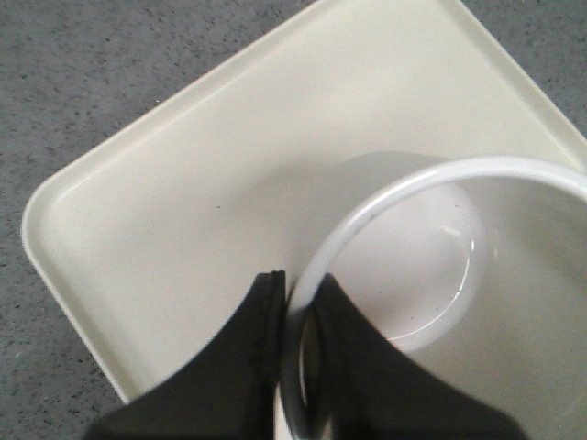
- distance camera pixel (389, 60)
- 29.4 centimetres.
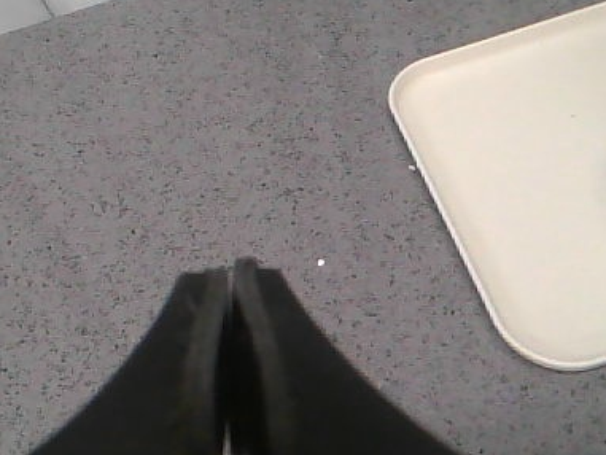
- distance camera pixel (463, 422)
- 39.6 centimetres.
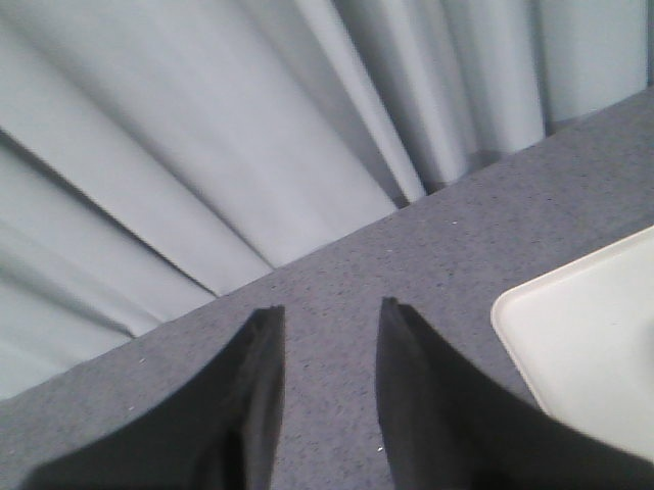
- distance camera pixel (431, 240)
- 61.6 centimetres.
